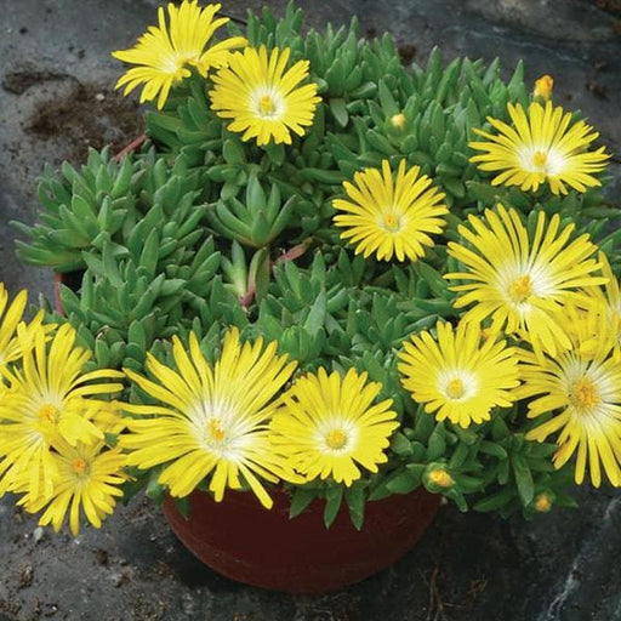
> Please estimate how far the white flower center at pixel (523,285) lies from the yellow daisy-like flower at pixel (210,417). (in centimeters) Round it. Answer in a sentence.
Between the white flower center at pixel (523,285) and the yellow daisy-like flower at pixel (210,417), the distance is 15 cm.
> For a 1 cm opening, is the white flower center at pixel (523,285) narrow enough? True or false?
false
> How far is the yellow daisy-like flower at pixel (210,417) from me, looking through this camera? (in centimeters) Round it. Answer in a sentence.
The depth of the yellow daisy-like flower at pixel (210,417) is 70 cm.
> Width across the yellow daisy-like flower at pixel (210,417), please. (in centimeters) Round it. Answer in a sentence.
The yellow daisy-like flower at pixel (210,417) is approximately 8 cm in width.
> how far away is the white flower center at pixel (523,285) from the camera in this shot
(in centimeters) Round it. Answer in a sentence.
The white flower center at pixel (523,285) has a depth from the camera of 73 cm.
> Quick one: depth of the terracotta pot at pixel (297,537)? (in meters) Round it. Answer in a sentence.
From the viewpoint of this photo, the terracotta pot at pixel (297,537) is 0.80 m away.
